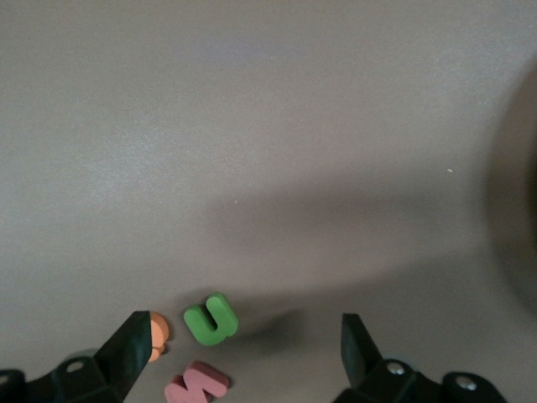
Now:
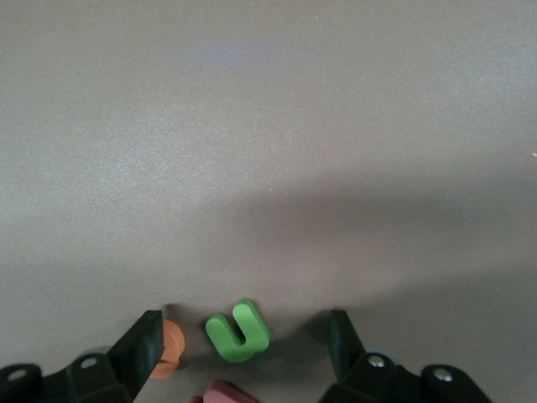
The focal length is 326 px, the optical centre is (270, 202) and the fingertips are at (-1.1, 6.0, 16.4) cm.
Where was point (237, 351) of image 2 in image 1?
[210, 336]
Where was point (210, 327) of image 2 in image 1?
[187, 316]
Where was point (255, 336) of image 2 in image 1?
[225, 323]
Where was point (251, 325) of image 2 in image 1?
[222, 314]
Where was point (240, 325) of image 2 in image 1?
[212, 314]
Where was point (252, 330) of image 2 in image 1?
[222, 318]
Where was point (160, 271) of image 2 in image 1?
[145, 271]
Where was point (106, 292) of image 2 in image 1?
[98, 290]
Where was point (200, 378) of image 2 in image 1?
[181, 359]
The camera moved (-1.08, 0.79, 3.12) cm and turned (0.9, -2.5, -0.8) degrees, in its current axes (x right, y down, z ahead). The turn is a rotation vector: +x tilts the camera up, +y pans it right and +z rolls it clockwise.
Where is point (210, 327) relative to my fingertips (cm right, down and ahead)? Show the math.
In image 1: (187, 316)
Lens distortion: small, but there's too little parallax to triangulate reliably
Depth ≈ 14.7 cm
Right of the camera = (x − centre x) × depth ÷ focal length = (210 − 270) × 14.7 ÷ 326 = -2.7 cm
Down from the camera = (y − centre y) × depth ÷ focal length = (327 − 202) × 14.7 ÷ 326 = 5.6 cm
Offset = (right, down, depth) − fingertips = (-2.7, 5.6, 14.7) − (-1.1, 6.0, 16.4) = (-1.6, -0.4, -1.7) cm
Is that point where the fingertips would close? yes
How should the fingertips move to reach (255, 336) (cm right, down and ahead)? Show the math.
In image 1: (225, 323)
Lens distortion: small
Without the rotation = (225, 323) rotated by (-0.9, 2.5, 0.8) degrees = (237, 328)
Disparity in x = 237 − 255 = -18 px
Pixels from centre = 237 − 270 = -33 px
Depth = (focal length × move right − pixels from centre × move ahead) ÷ disparity = (326 × (-1.08) − (-33) × 3.12) ÷ (-18) = (-352.08 − (-102.96)) ÷ (-18) = -249.12 ÷ (-18) = 13.8 cm
Right of the camera = (x − centre x) × depth ÷ focal length = (255 − 270) × 13.8 ÷ 326 = -0.6 cm
Down from the camera = (y − centre y) × depth ÷ focal length = (336 − 202) × 13.8 ÷ 326 = 5.7 cm
Offset = (right, down, depth) − fingertips = (-0.6, 5.7, 13.8) − (-1.1, 6.0, 16.4) = (0.5, -0.3, -2.6) cm
Is that point where the fingertips would close? maybe
